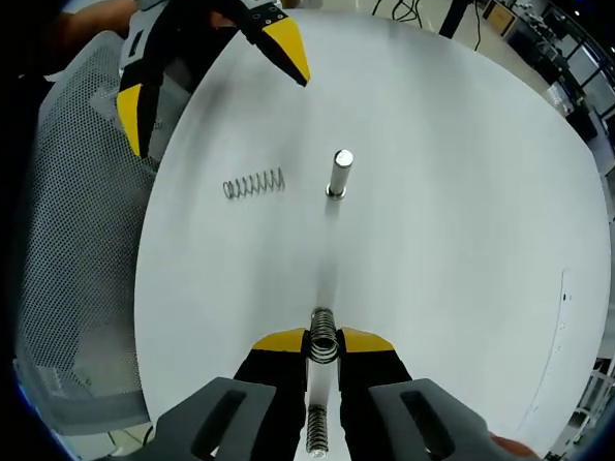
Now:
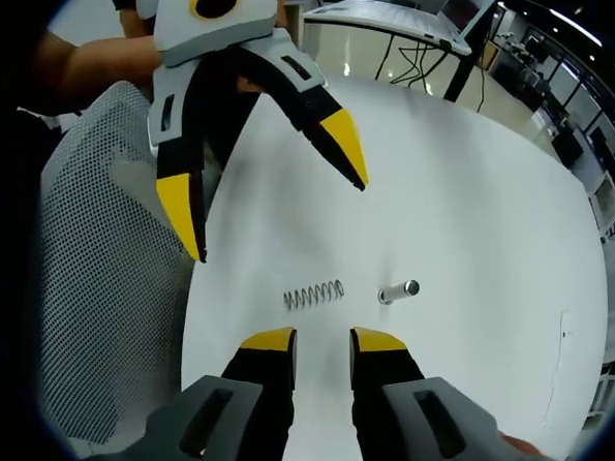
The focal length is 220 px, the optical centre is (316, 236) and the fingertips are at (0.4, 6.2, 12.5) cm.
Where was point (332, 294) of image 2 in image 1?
[273, 183]
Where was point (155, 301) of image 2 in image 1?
[121, 215]
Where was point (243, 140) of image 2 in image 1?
[219, 68]
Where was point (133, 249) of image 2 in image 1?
[109, 169]
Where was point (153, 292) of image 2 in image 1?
[120, 207]
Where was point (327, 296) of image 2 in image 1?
[268, 185]
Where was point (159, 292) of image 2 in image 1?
[125, 206]
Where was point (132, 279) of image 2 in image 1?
[106, 197]
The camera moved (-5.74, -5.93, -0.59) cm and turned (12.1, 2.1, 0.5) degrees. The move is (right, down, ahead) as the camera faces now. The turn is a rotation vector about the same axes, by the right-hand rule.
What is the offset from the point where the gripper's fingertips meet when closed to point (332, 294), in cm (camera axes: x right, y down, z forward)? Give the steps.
Match in image 1: (273, 183)
Lens distortion: small
Corrected for the turn = (273, 183) rotated by (-12.1, -2.1, -0.5) degrees = (266, 231)
Parallax in x = 266 − 332 = -66 px
Pixels from centre = 266 − 316 = -50 px
Depth = (focal length × move right − pixels from centre × move ahead) ÷ parallax = (220 × (-5.74) − (-50) × (-0.59)) ÷ (-66) = (-1262.8 − 29.5) ÷ (-66) = -1292.3 ÷ (-66) = 19.6 cm
Right of the camera ≈ 1.4 cm
Down from the camera ≈ 5.3 cm
Offset = (right, down, depth) − fingertips = (1.4, 5.3, 19.6) − (0.4, 6.2, 12.5) = (1.0, -0.9, 7.1) cm
Between the fingers? no
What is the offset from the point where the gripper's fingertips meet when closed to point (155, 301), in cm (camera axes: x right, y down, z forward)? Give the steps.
Match in image 1: (121, 215)
Lens distortion: too large to triangulate
Depth by eye ≈ 17.0 cm
Right of the camera ≈ -16.2 cm
Down from the camera ≈ 6.6 cm
Offset = (right, down, depth) − fingertips = (-16.2, 6.6, 17.0) − (0.4, 6.2, 12.5) = (-16.6, 0.4, 4.5) cm
Between the fingers? no
